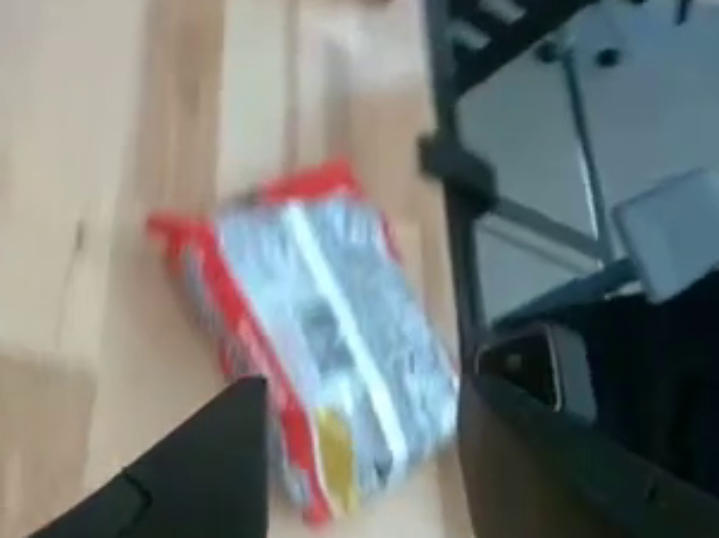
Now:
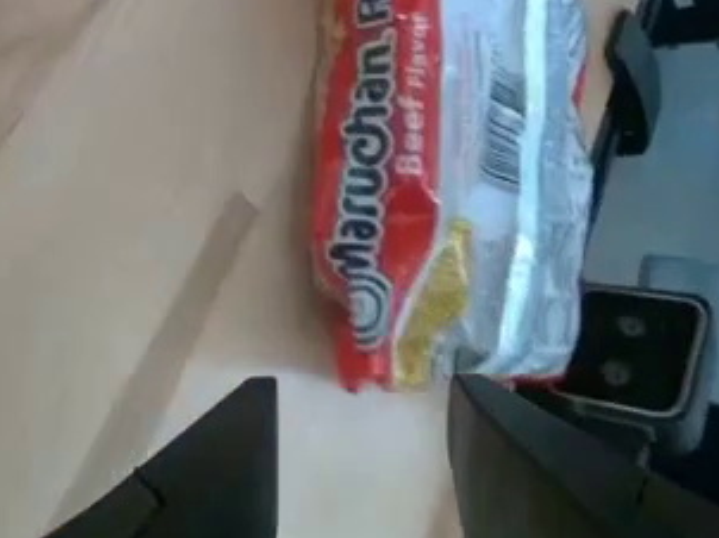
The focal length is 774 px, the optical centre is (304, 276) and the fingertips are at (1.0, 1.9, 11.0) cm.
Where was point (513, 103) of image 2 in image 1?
[325, 318]
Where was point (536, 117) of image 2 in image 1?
[345, 313]
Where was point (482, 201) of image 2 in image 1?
[333, 388]
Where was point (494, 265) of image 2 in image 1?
[363, 411]
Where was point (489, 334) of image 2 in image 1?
[384, 451]
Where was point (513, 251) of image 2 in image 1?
[370, 398]
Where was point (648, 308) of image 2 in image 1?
[519, 339]
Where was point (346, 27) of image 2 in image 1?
[215, 337]
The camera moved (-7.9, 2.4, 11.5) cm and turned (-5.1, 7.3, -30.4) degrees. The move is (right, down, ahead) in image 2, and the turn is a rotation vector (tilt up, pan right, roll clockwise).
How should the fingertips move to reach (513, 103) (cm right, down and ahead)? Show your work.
Same point in image 1: (325, 318)
Lens distortion: small
Corrected for the turn = (325, 318) rotated by (5.1, -7.3, 30.4) degrees = (224, 231)
Parallax in x = 224 - 513 = -289 px
Pixels from centre = 224 - 304 = -80 px
Depth = (focal length * move right - pixels from centre * move ahead) / parallax = (774 * (-7.9) - (-80) * 11.5) / (-289) = (-6114.6 - (-920)) / (-289) = -5194.6 / (-289) = 18.0 cm
Right of the camera = (x - centre x) * depth / focal length = (513 - 304) * 18.0 / 774 = 4.9 cm
Down from the camera = (y - centre y) * depth / focal length = (103 - 276) * 18.0 / 774 = -4.0 cm
Offset = (right, down, depth) - fingertips = (4.9, -4.0, 18.0) - (1.0, 1.9, 11.0) = (3.9, -5.9, 7.0) cm
Between the fingers? no
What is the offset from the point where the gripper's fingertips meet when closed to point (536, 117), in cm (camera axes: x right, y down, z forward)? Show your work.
Same point in image 1: (345, 313)
Lens distortion: small
Corrected for the turn = (345, 313) rotated by (5.1, -7.3, 30.4) degrees = (244, 237)
Parallax in x = 244 - 536 = -292 px
Pixels from centre = 244 - 304 = -60 px
Depth = (focal length * move right - pixels from centre * move ahead) / parallax = (774 * (-7.9) - (-60) * 11.5) / (-292) = (-6114.6 - (-690)) / (-292) = -5424.6 / (-292) = 18.6 cm
Right of the camera = (x - centre x) * depth / focal length = (536 - 304) * 18.6 / 774 = 5.6 cm
Down from the camera = (y - centre y) * depth / focal length = (117 - 276) * 18.6 / 774 = -3.8 cm
Offset = (right, down, depth) - fingertips = (5.6, -3.8, 18.6) - (1.0, 1.9, 11.0) = (4.6, -5.7, 7.6) cm
Between the fingers? no
